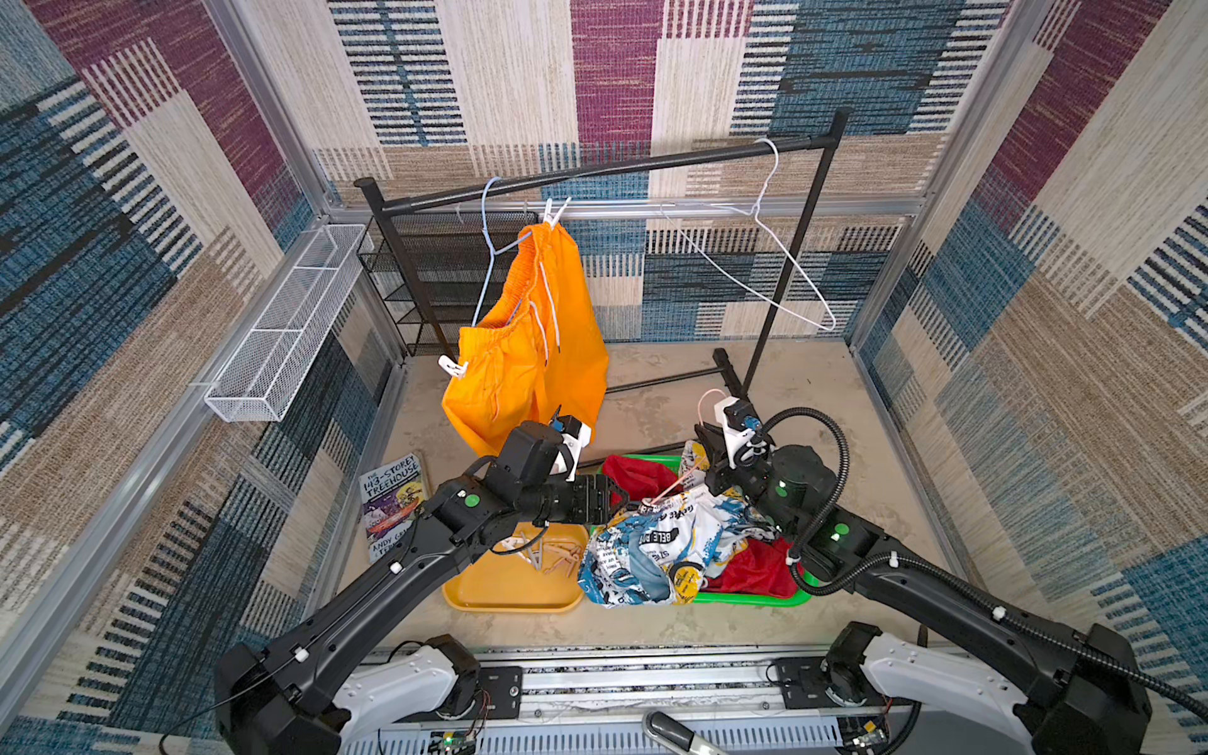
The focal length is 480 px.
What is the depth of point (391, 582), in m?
0.451
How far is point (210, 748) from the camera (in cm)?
67.1
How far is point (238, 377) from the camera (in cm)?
69.0
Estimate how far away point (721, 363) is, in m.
1.169
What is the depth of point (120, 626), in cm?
55.2
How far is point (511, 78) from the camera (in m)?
0.783
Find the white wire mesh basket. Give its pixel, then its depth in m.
(263, 376), 0.721 m
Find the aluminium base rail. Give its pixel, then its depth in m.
(740, 703), 0.742 m
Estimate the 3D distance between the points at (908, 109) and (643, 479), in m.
0.805
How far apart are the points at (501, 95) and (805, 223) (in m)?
0.549
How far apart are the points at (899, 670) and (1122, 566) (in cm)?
33.1
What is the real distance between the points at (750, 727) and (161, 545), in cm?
84.7
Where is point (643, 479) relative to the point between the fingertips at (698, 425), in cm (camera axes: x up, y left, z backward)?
-11.0, 7.4, -13.9
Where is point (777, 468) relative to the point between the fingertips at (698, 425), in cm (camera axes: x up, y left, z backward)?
-3.6, -5.8, 18.9
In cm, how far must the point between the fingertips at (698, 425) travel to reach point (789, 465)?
20.4
